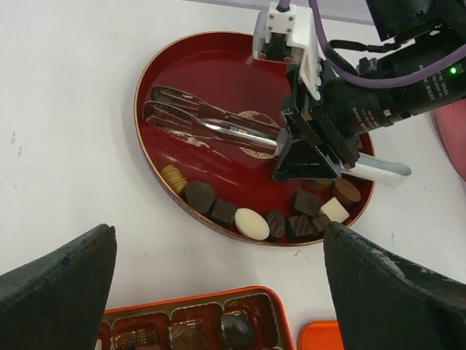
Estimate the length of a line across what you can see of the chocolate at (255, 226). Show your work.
Physical span ≈ 3.9 cm
Edges: (234, 216), (269, 233)
Apparent span = √((269 - 234)² + (233 - 216)²) = 39 px
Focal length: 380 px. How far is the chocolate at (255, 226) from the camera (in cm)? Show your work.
Depth = focal length · physical span / apparent span = 380 · 3.9 / 39 = 38.0 cm
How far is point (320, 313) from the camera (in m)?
0.374
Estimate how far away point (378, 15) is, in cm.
29.1
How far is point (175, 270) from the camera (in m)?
0.349
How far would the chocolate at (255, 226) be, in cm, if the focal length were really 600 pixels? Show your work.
Depth = focal length · physical span / apparent span = 600 · 3.9 / 39 = 60.0 cm
